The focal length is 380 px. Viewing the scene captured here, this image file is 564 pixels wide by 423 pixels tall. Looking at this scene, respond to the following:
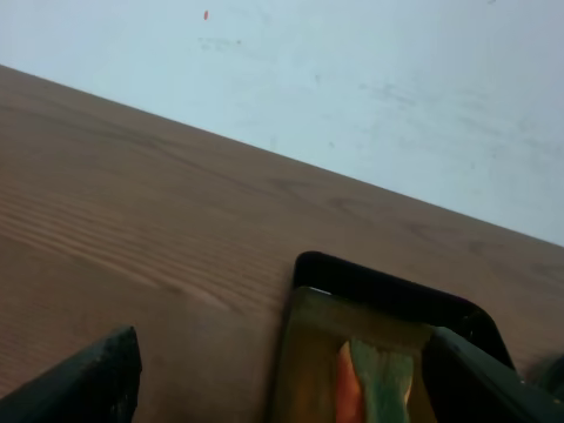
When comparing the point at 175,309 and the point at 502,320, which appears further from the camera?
the point at 502,320

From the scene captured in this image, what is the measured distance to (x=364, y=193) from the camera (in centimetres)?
58.4

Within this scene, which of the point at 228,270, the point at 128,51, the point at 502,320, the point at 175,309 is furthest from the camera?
the point at 128,51

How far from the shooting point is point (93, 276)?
308 mm

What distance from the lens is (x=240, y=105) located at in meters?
0.586

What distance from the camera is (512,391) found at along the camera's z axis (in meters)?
0.063

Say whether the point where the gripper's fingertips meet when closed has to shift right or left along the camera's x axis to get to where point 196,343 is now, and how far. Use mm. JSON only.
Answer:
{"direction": "left", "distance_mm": 62}

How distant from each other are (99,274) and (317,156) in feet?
1.273

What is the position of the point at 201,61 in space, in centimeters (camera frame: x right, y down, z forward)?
(-11.9, -22.1, 56.3)

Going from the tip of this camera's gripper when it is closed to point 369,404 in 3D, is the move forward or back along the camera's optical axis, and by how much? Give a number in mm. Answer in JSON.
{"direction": "forward", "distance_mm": 148}

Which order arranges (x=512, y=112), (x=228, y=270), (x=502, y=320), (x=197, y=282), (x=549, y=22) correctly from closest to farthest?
(x=197, y=282) < (x=228, y=270) < (x=502, y=320) < (x=549, y=22) < (x=512, y=112)

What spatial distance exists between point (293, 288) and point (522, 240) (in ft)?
1.479

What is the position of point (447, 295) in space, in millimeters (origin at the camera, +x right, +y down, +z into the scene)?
(149, 76, 344)

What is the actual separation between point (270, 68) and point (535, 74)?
0.359 m

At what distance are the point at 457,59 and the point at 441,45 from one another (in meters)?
0.030

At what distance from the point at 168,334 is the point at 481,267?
405mm

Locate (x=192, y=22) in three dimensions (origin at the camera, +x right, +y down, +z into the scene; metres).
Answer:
(-0.128, -0.267, 0.538)

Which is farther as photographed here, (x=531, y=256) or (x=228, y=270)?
(x=531, y=256)

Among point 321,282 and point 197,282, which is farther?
point 321,282

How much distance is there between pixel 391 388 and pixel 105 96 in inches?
23.31

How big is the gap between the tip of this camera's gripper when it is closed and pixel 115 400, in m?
0.038

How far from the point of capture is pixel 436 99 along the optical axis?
540mm

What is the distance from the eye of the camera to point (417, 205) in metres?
0.604

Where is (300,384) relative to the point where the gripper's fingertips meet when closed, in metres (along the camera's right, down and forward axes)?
(0.014, 0.092, 0.181)

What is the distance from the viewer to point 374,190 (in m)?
0.602

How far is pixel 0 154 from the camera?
0.412m

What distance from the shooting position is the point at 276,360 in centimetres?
29.0
